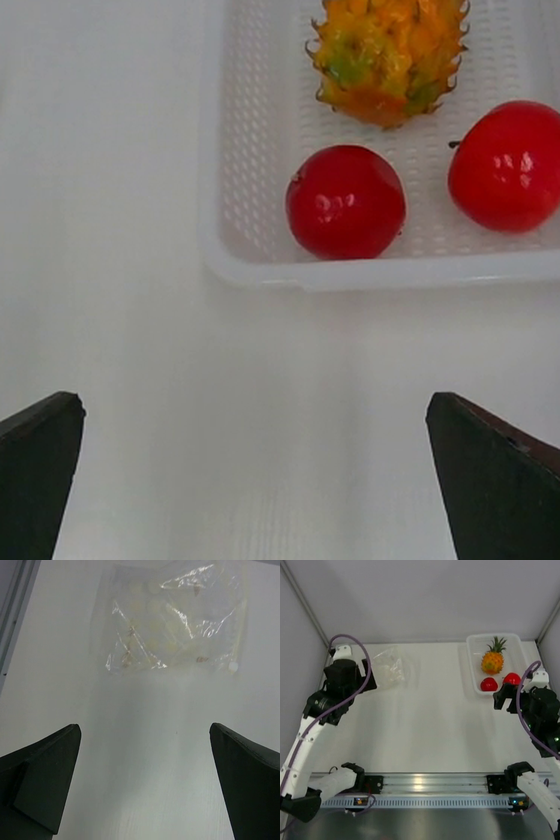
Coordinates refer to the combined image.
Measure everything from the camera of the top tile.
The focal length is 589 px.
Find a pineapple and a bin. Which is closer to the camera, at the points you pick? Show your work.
Pineapple: at (391, 38), depth ≈ 36.2 cm
Bin: at (450, 265), depth ≈ 30.4 cm
Compare the depths: 30.4 < 36.2
Answer: bin
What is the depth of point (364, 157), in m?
0.357
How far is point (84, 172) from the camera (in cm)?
49.6
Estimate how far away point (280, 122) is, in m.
0.460
